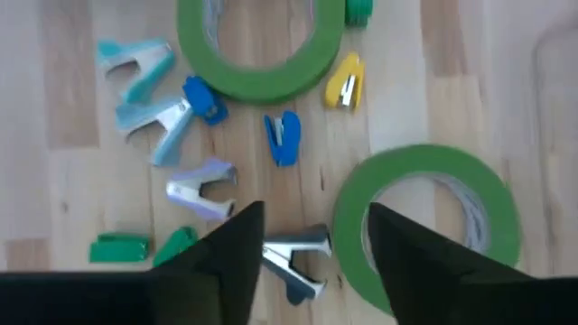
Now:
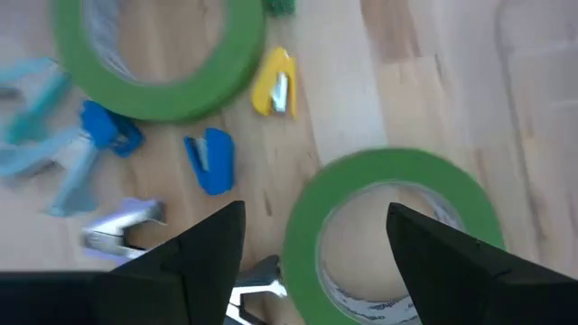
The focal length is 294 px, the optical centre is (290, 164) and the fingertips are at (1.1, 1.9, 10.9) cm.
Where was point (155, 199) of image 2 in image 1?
[231, 164]
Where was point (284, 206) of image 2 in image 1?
[335, 183]
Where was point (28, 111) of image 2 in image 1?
[143, 79]
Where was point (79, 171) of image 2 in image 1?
[176, 131]
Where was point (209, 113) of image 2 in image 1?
[286, 99]
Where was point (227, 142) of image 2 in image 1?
[300, 124]
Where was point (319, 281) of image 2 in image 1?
[362, 248]
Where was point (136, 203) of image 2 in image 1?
[216, 164]
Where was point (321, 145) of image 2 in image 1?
[373, 137]
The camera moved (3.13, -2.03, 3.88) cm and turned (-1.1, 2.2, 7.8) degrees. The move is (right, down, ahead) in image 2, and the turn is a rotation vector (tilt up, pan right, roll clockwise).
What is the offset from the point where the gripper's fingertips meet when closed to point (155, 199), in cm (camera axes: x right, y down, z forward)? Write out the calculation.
In image 1: (231, 164)
Lens distortion: small
With the camera's turn undone = (231, 164) rotated by (1.1, -2.2, -7.8) degrees = (219, 167)
Parallax in x = 219 - 155 = 64 px
Pixels from centre = 219 - 290 = -71 px
Depth = (focal length * move right - pixels from centre * move ahead) / parallax = (294 * 3.13 - (-71) * 3.88) / 64 = (920.22 - (-275.48)) / 64 = 1195.7 / 64 = 18.7 cm
Right of the camera = (x - centre x) * depth / focal length = (155 - 290) * 18.7 / 294 = -8.6 cm
Down from the camera = (y - centre y) * depth / focal length = (199 - 164) * 18.7 / 294 = 2.2 cm
From the fingertips = (right, down, depth) - fingertips = (-8.6, 2.2, 18.7) - (1.1, 1.9, 10.9) = (-9.7, 0.3, 7.8) cm
Between the fingers? no
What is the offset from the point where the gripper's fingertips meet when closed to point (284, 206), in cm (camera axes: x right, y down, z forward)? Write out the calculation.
In image 1: (335, 183)
Lens distortion: small
With the camera's turn undone = (335, 183) rotated by (1.1, -2.2, -7.8) degrees = (325, 172)
Parallax in x = 325 - 284 = 41 px
Pixels from centre = 325 - 290 = 35 px
Depth = (focal length * move right - pixels from centre * move ahead) / parallax = (294 * 3.13 - 35 * 3.88) / 41 = (920.22 - 135.8) / 41 = 784.42 / 41 = 19.1 cm
Right of the camera = (x - centre x) * depth / focal length = (284 - 290) * 19.1 / 294 = -0.4 cm
Down from the camera = (y - centre y) * depth / focal length = (206 - 164) * 19.1 / 294 = 2.7 cm
From the fingertips = (right, down, depth) - fingertips = (-0.4, 2.7, 19.1) - (1.1, 1.9, 10.9) = (-1.5, 0.8, 8.2) cm
Between the fingers? no
